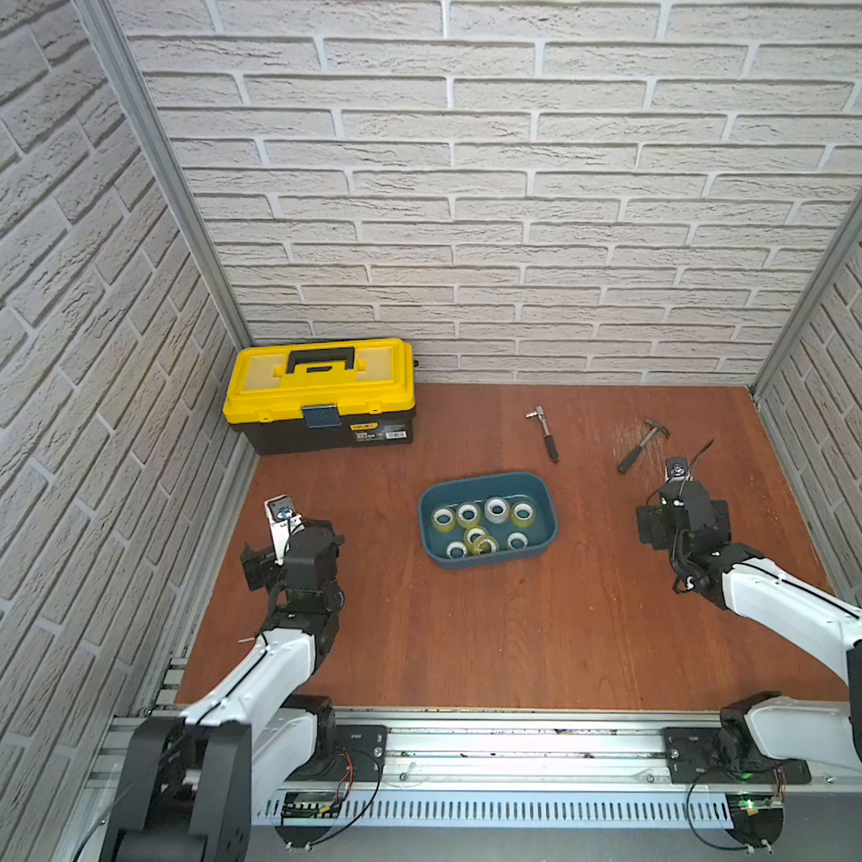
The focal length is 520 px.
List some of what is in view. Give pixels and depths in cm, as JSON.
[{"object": "right circuit board", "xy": [756, 818], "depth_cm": 72.0}, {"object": "red black ratchet wrench", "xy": [552, 447], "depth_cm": 111.0}, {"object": "left green circuit board", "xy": [294, 805], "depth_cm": 73.7}, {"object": "teal plastic storage box", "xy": [470, 521], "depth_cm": 97.8}, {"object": "yellow black toolbox", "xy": [289, 396], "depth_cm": 98.8}]
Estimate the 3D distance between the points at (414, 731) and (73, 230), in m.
0.84
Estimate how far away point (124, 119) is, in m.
0.79
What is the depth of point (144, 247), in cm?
83.1
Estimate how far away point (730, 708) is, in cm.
68.4
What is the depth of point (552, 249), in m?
1.01
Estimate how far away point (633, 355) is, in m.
1.20
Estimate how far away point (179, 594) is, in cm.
94.6
